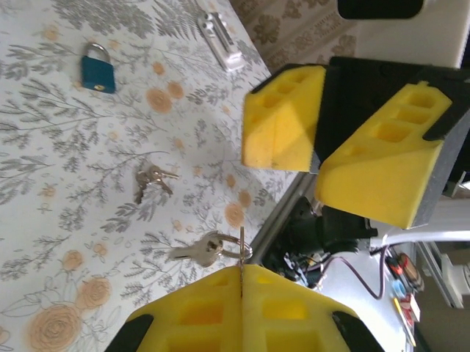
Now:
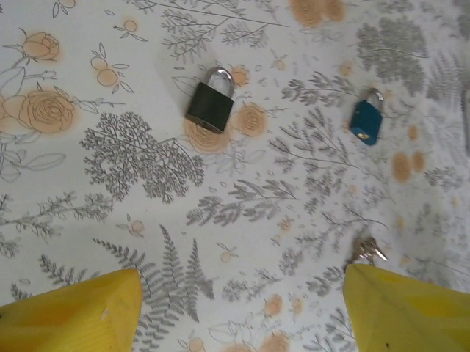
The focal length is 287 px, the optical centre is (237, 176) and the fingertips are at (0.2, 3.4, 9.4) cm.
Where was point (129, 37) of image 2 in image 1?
out of view
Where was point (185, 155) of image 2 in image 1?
out of view
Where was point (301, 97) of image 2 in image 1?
[5, 74]
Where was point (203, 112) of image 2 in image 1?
out of view
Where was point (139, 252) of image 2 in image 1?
out of view
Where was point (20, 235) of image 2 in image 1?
out of view
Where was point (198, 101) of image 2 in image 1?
out of view
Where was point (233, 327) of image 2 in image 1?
[33, 297]
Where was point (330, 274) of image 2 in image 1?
[124, 211]
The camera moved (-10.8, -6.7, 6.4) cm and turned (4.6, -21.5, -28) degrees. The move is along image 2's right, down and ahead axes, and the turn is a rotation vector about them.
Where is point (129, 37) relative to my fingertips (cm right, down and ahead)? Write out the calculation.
In image 1: out of view, so can't triangulate
Depth by eye ≈ 19.9 cm
Right of the camera ≈ -7.6 cm
Down from the camera ≈ -9.8 cm
Offset = (right, down, depth) - fingertips = (-7.6, -9.8, 19.9) - (0.2, 3.4, 9.4) = (-7.8, -13.2, 10.5) cm
Between the fingers? no
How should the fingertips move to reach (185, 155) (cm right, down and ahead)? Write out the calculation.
In image 1: out of view, so can't triangulate
Depth by eye ≈ 21.5 cm
Right of the camera = (x - centre x) × depth / focal length = (185 - 237) × 21.5 / 287 = -3.9 cm
Down from the camera = (y - centre y) × depth / focal length = (155 - 176) × 21.5 / 287 = -1.6 cm
Offset = (right, down, depth) - fingertips = (-3.9, -1.6, 21.5) - (0.2, 3.4, 9.4) = (-4.1, -5.0, 12.1) cm
Between the fingers? no
